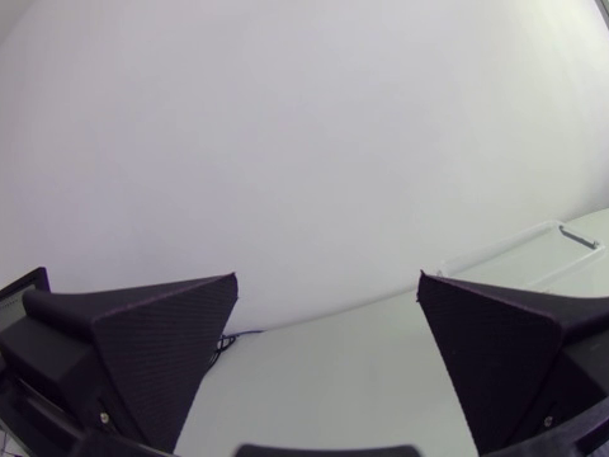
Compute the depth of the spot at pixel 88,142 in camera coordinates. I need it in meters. 0.79
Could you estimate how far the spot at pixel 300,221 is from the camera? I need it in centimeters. 78
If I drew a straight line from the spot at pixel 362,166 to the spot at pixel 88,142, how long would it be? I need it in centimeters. 95
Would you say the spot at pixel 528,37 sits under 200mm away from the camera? no
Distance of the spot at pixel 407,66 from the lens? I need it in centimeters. 66
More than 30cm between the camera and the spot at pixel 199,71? yes
